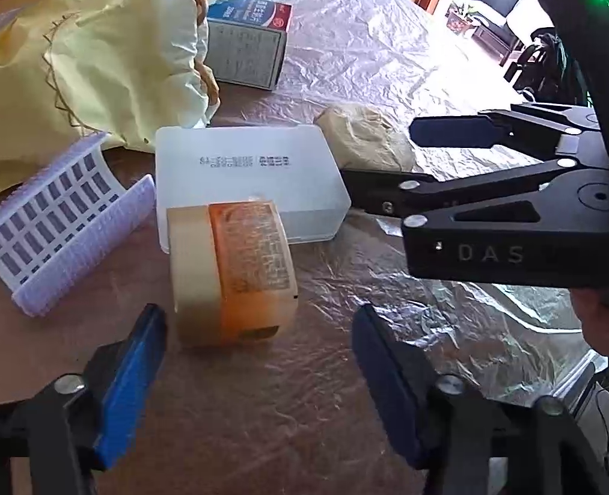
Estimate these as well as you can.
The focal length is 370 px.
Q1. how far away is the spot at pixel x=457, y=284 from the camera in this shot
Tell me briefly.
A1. Depth: 6.9 inches.

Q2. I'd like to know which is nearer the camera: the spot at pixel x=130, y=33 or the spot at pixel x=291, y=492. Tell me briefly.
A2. Should be the spot at pixel x=291, y=492.

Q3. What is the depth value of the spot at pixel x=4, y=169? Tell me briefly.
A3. Roughly 4.7 inches from the viewpoint.

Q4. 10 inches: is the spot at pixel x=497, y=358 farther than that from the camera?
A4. nope

